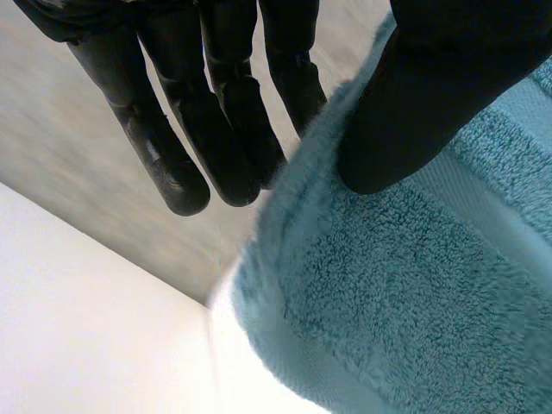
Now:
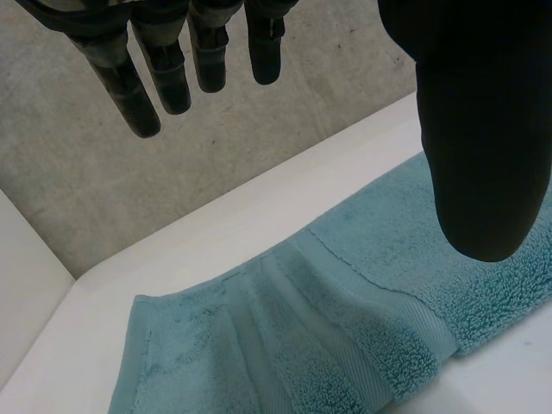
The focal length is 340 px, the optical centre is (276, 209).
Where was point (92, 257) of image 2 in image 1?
[210, 283]
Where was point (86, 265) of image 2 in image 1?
[208, 291]
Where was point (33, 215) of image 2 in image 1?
[152, 268]
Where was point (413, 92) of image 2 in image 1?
hidden
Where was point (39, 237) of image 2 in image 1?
[165, 284]
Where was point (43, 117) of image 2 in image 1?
[129, 185]
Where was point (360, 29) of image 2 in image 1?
out of view
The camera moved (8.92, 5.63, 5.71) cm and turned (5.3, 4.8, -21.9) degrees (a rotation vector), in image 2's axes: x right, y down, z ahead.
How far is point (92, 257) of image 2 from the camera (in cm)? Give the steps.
In image 1: (210, 283)
Lens distortion: small
Corrected for the turn = (210, 283) rotated by (-5.3, -4.8, 21.9) degrees = (149, 281)
Parallax in x = 149 - 92 = 57 px
Pixels from centre = 149 - 276 = -127 px
Depth = (focal length * move right - pixels from centre * move ahead) / parallax = (340 * 8.92 - (-127) * 5.71) / 57 = (3032.8 - (-725.17)) / 57 = 3757.97 / 57 = 65.9 cm
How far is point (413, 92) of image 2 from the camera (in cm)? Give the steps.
In image 1: hidden, so can't triangulate
Estimated depth ≈ 73.4 cm
